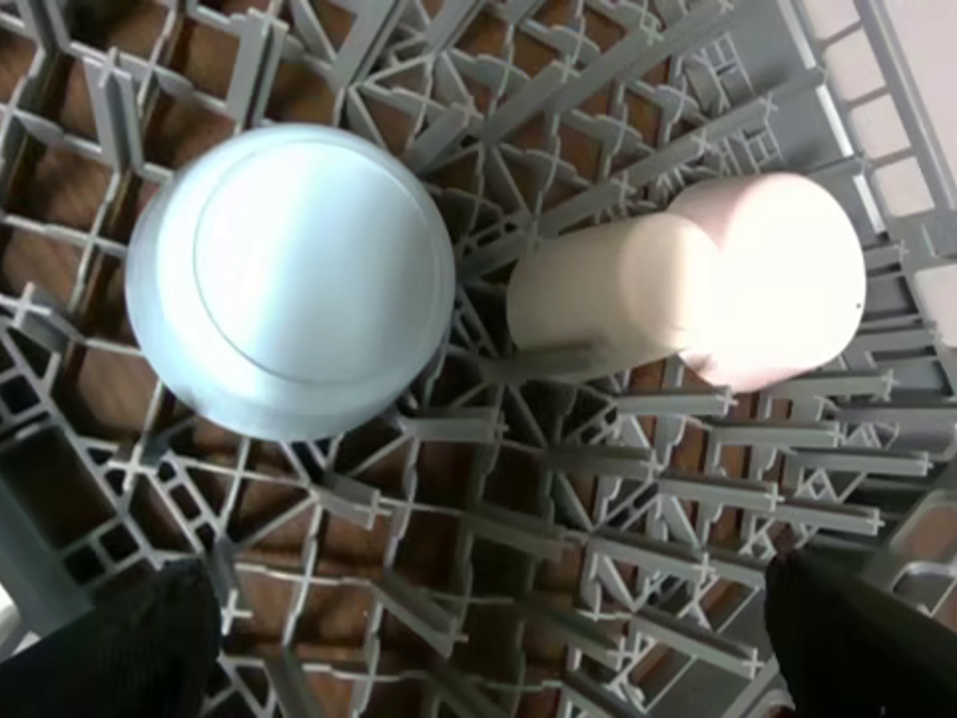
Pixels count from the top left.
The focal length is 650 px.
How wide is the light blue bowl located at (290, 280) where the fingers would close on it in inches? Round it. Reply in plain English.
To fit around the light blue bowl located at (290, 280), the fingers should spread 4 inches.
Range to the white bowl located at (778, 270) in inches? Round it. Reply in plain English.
The white bowl located at (778, 270) sits 12 inches from the camera.
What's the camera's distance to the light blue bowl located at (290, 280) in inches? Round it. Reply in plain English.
The picture puts the light blue bowl located at (290, 280) at a depth of 8 inches.
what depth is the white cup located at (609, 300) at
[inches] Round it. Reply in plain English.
As far as I can tell, the white cup located at (609, 300) is 10 inches from the camera.
